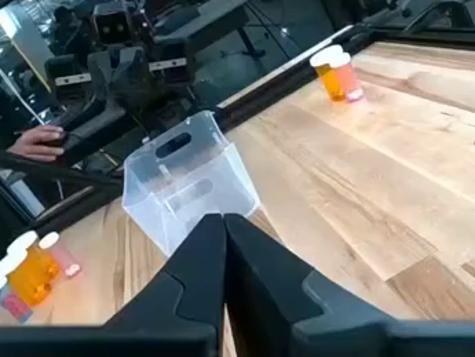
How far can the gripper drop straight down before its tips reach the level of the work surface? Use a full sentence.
The fingertips are 19.3cm off the work surface.
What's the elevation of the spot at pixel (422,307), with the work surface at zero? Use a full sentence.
Relative to the work surface, the height of the spot at pixel (422,307) is 0.0cm.
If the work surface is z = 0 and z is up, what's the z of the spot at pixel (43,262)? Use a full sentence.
Measured up from the work surface, the spot at pixel (43,262) is at 2.7cm.
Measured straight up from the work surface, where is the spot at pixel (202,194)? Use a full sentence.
Relative to the work surface, the height of the spot at pixel (202,194) is 5.0cm.
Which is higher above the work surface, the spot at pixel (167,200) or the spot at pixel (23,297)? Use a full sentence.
The one that's higher is the spot at pixel (167,200).
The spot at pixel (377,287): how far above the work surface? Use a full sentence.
Measured up from the work surface, the spot at pixel (377,287) is at 0.0cm.
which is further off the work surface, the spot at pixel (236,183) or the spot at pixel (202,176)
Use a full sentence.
The one that's higher is the spot at pixel (202,176).
